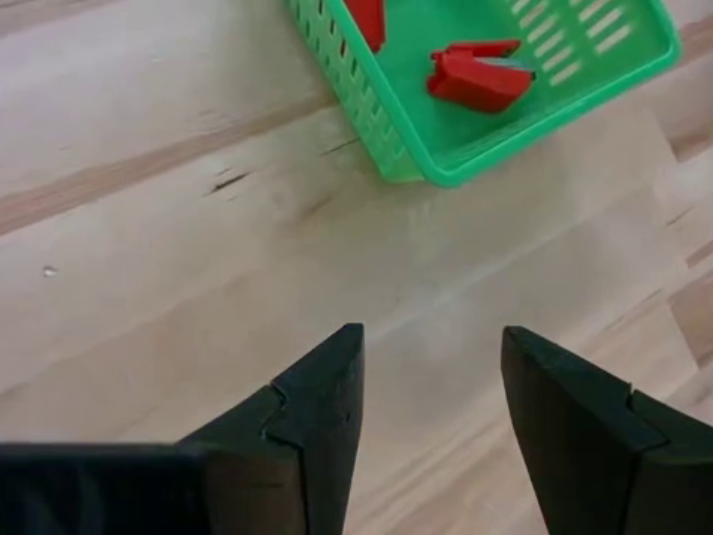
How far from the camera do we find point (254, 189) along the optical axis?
0.18m

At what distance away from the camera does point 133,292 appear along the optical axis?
0.541ft

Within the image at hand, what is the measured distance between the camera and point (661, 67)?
6.42 inches

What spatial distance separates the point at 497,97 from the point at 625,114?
0.267ft

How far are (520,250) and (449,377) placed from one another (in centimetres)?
6.2

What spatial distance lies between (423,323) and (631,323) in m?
0.10

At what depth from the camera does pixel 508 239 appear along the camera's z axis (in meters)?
0.20

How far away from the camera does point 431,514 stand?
0.18m

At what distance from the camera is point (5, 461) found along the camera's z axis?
36 millimetres

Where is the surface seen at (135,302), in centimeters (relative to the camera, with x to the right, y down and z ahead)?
(-7.2, 1.2, 16.5)

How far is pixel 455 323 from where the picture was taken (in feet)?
0.63

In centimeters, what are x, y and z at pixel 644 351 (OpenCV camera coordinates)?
(13.2, 3.9, 21.1)

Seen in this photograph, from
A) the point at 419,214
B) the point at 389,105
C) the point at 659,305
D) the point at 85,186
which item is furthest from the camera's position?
the point at 659,305

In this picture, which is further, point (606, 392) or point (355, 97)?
point (355, 97)

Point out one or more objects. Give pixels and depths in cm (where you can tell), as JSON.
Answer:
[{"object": "green basket", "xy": [404, 148]}, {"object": "red stapler remover", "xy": [476, 76], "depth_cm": 18.3}]

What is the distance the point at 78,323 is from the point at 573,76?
20.8cm

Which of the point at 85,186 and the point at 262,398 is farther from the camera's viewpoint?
the point at 85,186

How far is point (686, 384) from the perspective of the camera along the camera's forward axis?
0.21m
